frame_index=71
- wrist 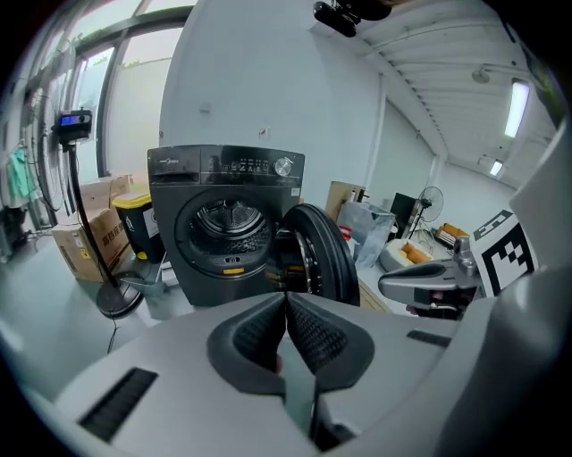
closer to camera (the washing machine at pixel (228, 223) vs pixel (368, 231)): The washing machine at pixel (228, 223).
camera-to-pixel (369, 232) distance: 4 feet.
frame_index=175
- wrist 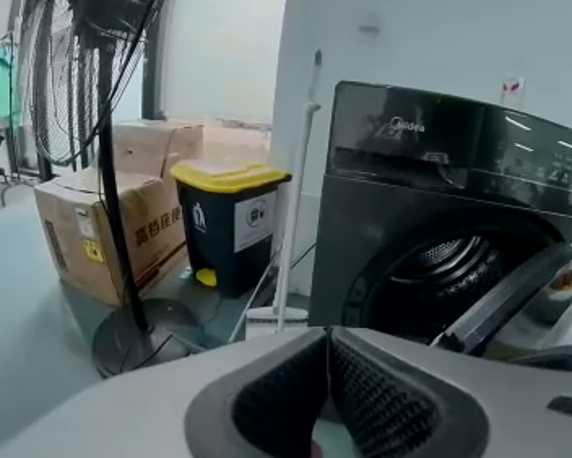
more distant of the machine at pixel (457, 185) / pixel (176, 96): Pixel (176, 96).
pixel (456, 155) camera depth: 1 foot.
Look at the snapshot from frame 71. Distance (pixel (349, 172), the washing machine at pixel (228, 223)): 5 feet.
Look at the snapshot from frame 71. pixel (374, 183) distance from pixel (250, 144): 7 feet.
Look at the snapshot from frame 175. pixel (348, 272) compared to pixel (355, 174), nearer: Pixel (355, 174).
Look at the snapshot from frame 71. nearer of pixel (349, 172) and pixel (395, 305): Pixel (395, 305).
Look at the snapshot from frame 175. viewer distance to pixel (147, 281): 4 feet.
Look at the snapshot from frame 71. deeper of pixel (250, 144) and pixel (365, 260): Pixel (365, 260).
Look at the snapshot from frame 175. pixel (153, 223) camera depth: 4 feet.
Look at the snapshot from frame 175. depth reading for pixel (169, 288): 4 feet.
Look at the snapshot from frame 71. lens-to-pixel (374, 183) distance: 7 feet.
